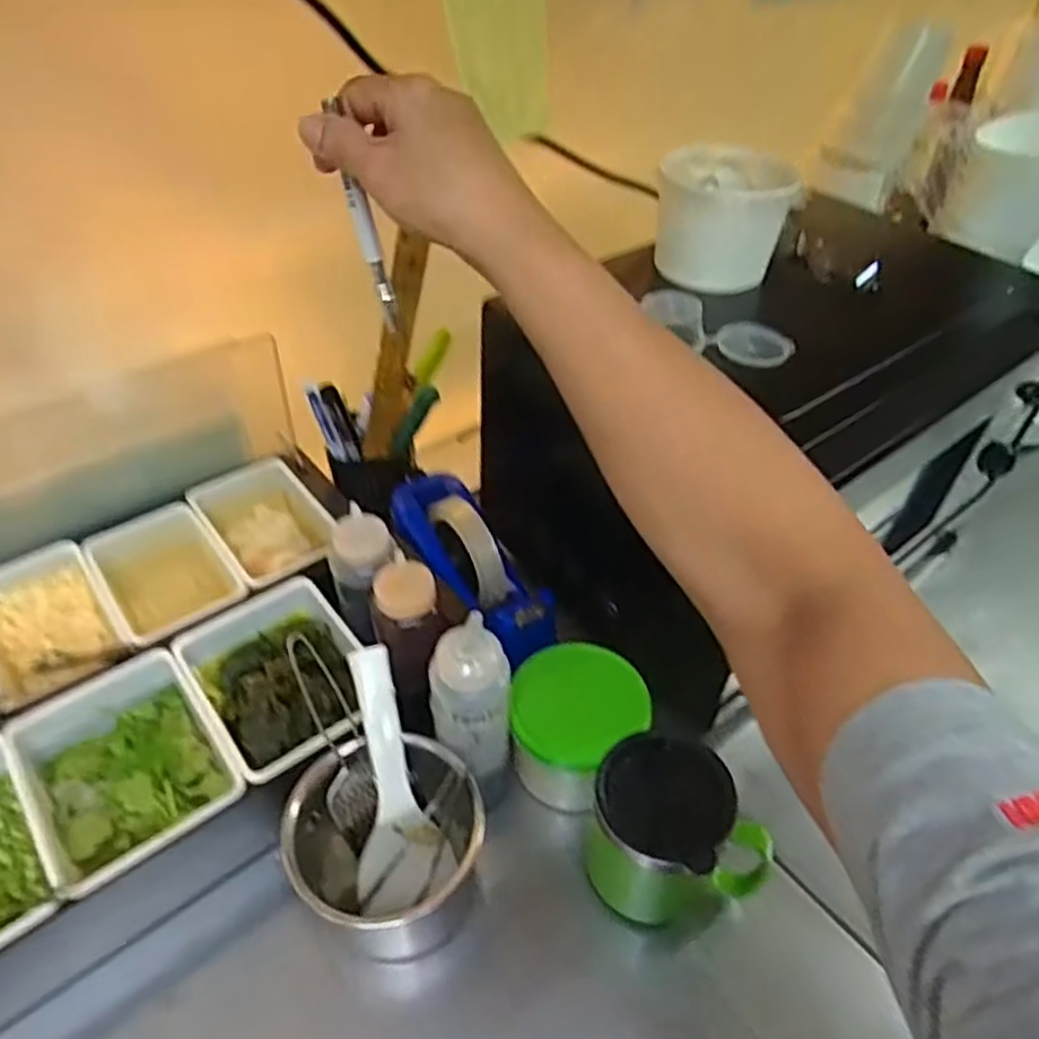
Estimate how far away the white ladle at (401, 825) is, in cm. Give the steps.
Edges: (380, 645), (390, 915)
Actual size ≈ 17.6 cm
Size in pixels = √((390 − 380)² + (915 − 645)²) = 270 px
Focal length ≈ 760 px
Distance = focal length × actual size / size in pixels = 760 × 17.6 / 270 = 49.5 cm
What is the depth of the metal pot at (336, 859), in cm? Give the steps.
Edges: (407, 733), (405, 961)
Actual size ≈ 14.4 cm
Size in pixels = √((407 − 405)² + (961 − 733)²) = 228 px
Distance = focal length × actual size / size in pixels = 760 × 14.4 / 228 = 48.0 cm
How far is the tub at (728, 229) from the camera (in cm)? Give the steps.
Edges: (726, 145), (726, 294)
Actual size ≈ 12.3 cm
Size in pixels = 294 − 145 = 149 px
Distance = focal length × actual size / size in pixels = 760 × 12.3 / 149 = 62.7 cm
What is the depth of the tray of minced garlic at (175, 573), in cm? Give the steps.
Edges: (107, 598), (221, 541)
Actual size ≈ 10.5 cm
Size in pixels = √((221 − 107)² + (598 − 541)²) = 127 px
Distance = focal length × actual size / size in pixels = 760 × 10.5 / 127 = 62.8 cm
